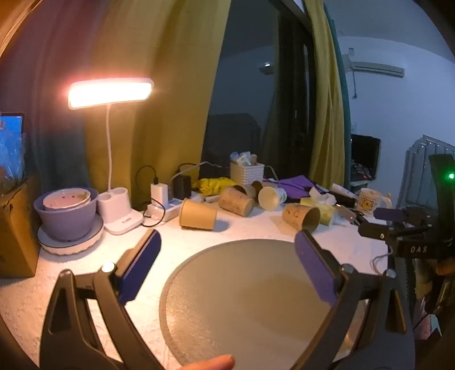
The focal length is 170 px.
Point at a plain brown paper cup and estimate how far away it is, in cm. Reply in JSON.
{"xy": [195, 215], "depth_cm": 38.0}
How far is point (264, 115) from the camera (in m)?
1.165
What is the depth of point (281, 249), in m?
0.328
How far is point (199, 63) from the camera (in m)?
0.411
